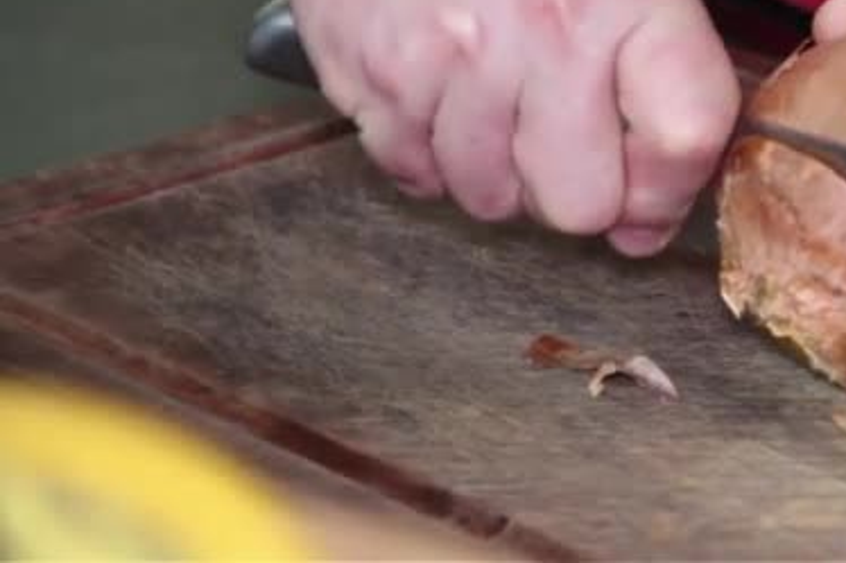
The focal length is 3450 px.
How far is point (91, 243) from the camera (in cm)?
102.8
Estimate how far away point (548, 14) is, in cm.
93.2
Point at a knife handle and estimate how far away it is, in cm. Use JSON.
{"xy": [279, 46], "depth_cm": 100.9}
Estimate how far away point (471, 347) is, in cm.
99.9
